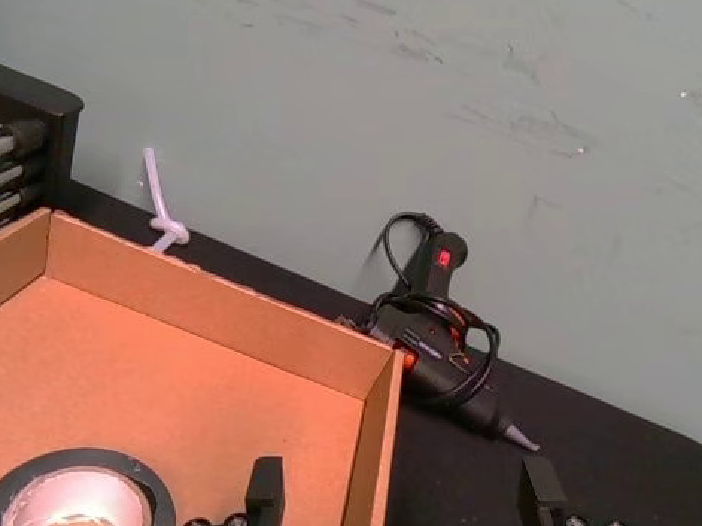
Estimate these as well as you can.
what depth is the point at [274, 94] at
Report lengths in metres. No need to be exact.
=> 0.37
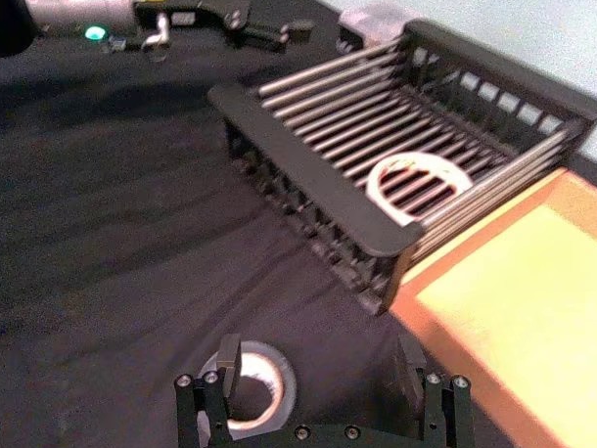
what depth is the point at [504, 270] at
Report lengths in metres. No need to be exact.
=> 0.30
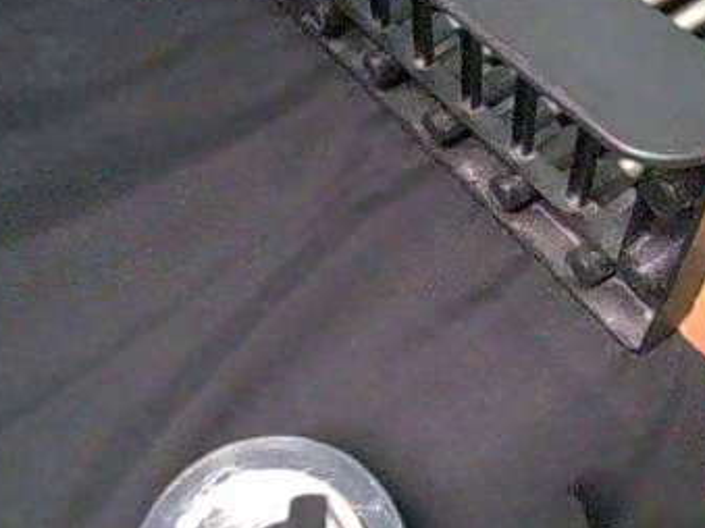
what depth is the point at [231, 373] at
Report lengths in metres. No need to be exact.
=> 0.22
